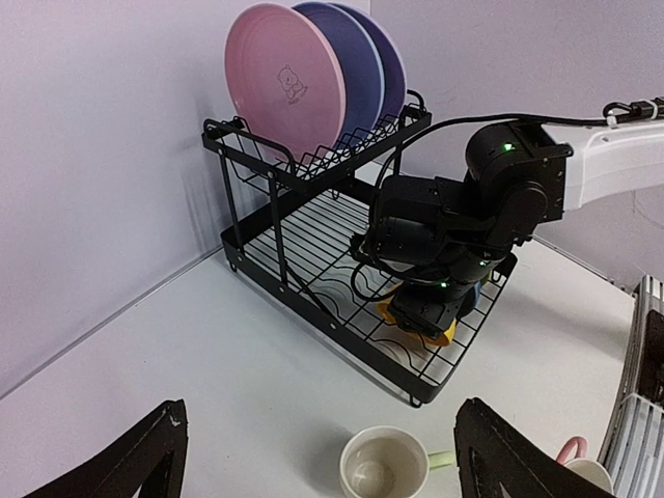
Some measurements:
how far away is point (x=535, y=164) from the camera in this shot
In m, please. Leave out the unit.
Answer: 0.206
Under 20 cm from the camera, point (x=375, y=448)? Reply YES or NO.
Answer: NO
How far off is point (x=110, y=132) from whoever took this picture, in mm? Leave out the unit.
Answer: 416
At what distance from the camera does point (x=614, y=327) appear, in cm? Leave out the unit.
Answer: 47.0
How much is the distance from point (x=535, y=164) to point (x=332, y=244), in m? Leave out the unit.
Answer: 0.437
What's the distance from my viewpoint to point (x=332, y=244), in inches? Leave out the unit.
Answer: 24.4
